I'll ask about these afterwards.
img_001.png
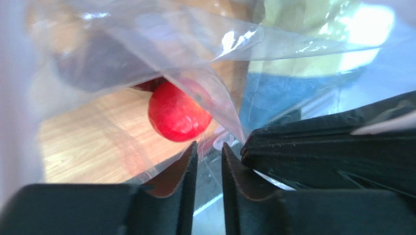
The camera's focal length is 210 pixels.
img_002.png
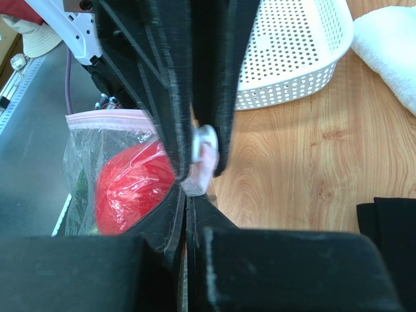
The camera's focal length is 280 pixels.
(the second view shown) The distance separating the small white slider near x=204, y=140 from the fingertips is 4.5 centimetres.
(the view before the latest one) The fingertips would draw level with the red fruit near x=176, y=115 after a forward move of 8.6 centimetres.
